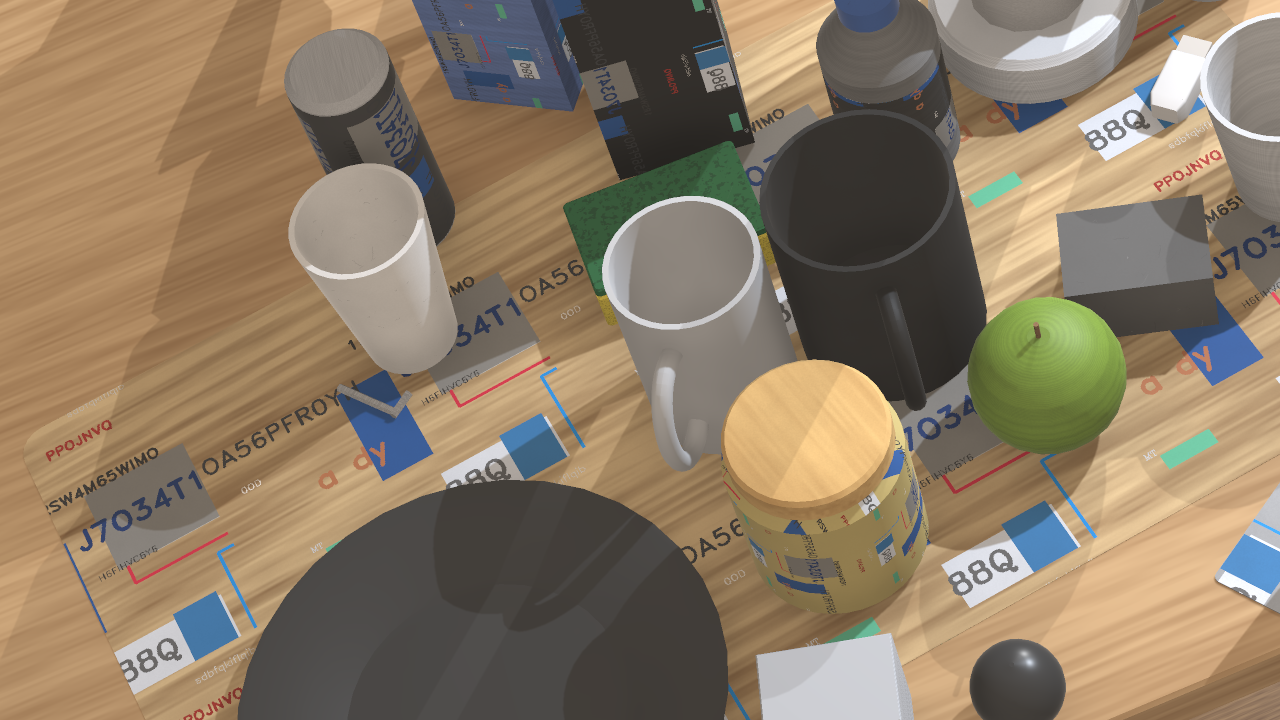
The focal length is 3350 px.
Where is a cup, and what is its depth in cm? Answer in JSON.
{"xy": [363, 238], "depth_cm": 166.9}
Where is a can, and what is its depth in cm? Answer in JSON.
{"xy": [364, 115], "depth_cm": 162.3}
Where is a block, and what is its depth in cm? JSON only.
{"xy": [1140, 265], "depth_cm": 157.9}
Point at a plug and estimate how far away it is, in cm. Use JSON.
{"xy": [1179, 80], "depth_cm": 166.3}
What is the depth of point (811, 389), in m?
1.509
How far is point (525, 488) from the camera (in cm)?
161.3
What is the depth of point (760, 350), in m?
1.568
